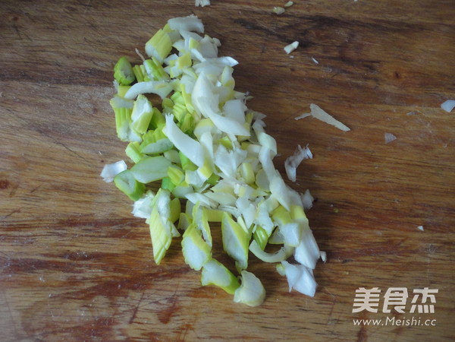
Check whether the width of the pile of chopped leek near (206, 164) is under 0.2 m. yes
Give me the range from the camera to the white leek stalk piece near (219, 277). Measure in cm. 31.4 cm
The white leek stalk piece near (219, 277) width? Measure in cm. 0.9 cm
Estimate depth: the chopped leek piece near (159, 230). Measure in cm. 32.2 cm
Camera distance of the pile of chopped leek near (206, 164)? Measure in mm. 326 mm
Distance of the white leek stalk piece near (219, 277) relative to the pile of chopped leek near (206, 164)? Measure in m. 0.051 m
